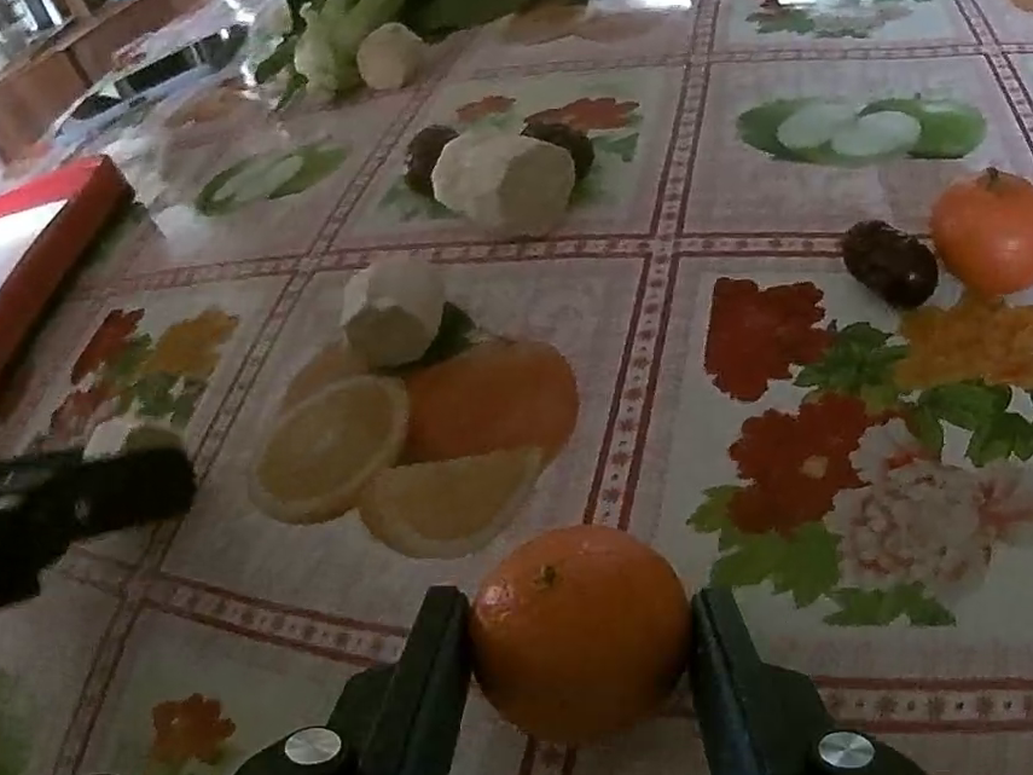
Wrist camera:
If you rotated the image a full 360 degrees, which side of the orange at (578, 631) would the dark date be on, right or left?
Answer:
Right.
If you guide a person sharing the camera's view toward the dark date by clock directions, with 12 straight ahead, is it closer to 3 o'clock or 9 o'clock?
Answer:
3 o'clock.
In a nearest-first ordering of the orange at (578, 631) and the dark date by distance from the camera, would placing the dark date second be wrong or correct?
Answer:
Correct.
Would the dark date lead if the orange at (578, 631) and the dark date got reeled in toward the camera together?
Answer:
No.
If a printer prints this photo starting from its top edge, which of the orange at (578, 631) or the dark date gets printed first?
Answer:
The dark date.
